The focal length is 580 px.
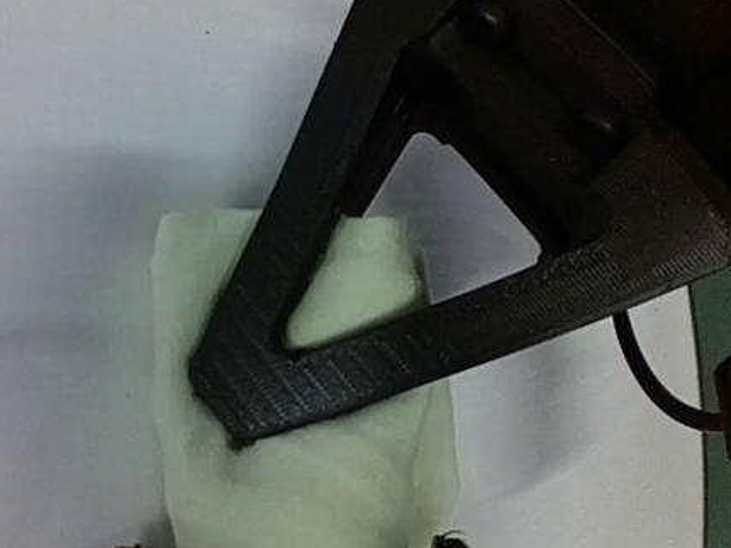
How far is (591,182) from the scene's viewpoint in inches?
2.90

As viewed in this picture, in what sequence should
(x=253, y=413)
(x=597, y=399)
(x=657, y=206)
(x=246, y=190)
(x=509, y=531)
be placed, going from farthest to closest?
(x=597, y=399)
(x=509, y=531)
(x=246, y=190)
(x=253, y=413)
(x=657, y=206)

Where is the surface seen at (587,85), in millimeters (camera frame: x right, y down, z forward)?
(29, -24, 68)

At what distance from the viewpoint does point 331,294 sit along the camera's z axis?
0.307 ft

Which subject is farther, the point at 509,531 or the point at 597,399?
the point at 597,399

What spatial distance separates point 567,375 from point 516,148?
12.9 centimetres

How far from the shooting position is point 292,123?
0.131m

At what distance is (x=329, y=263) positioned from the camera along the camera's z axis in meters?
0.095

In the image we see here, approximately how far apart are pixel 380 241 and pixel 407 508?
0.047 meters

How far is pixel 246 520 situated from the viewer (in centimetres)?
8.9

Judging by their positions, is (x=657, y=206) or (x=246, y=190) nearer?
(x=657, y=206)

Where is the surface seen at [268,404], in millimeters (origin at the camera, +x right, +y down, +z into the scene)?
(-15, 20, 87)

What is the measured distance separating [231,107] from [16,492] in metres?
0.088

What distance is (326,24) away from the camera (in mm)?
143

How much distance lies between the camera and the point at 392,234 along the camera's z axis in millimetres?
101

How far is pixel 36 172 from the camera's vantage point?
3.58 inches

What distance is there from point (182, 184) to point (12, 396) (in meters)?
0.052

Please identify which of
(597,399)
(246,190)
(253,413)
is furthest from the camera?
(597,399)

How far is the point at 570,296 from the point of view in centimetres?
7.3

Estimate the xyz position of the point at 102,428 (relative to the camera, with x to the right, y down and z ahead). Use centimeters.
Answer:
(-4.6, 2.7, 9.3)

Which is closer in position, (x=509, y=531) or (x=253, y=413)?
(x=253, y=413)

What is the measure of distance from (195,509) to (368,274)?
1.94 inches

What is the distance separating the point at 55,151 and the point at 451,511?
0.127 m
